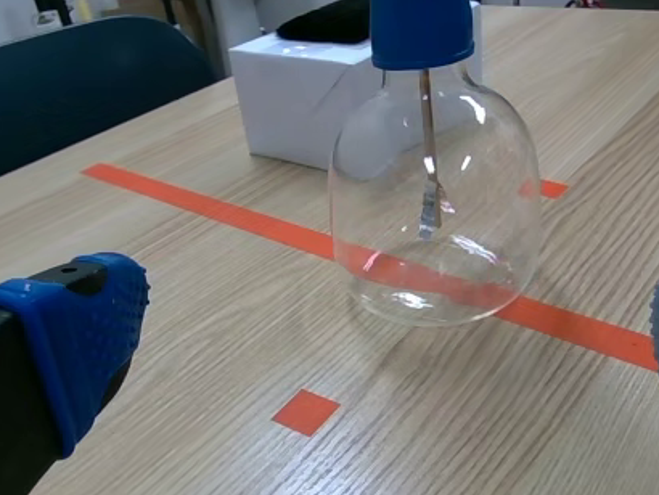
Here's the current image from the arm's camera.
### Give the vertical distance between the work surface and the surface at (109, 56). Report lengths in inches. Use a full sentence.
Relative to the work surface, the height of the surface at (109, 56) is 1.7 in.

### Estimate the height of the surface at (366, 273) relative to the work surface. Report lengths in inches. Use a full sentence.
Relative to the work surface, the height of the surface at (366, 273) is 1.3 in.

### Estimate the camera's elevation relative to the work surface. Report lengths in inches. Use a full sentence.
The camera is 7.0 in above the work surface.

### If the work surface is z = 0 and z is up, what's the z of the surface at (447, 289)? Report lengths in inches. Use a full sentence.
Relative to the work surface, the height of the surface at (447, 289) is 1.2 in.

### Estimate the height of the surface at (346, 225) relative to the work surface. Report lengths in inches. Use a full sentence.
The surface at (346, 225) is 2.0 in above the work surface.

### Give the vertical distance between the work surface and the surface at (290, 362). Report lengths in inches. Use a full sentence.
Relative to the work surface, the height of the surface at (290, 362) is 0.0 in.

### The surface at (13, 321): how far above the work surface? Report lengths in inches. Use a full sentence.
The surface at (13, 321) is 5.3 in above the work surface.

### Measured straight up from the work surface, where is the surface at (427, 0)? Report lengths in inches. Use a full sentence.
Relative to the work surface, the height of the surface at (427, 0) is 5.2 in.

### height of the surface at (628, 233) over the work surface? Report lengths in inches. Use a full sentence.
The surface at (628, 233) is 0.0 in above the work surface.

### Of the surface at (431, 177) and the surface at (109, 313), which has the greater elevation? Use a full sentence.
The one that's higher is the surface at (109, 313).

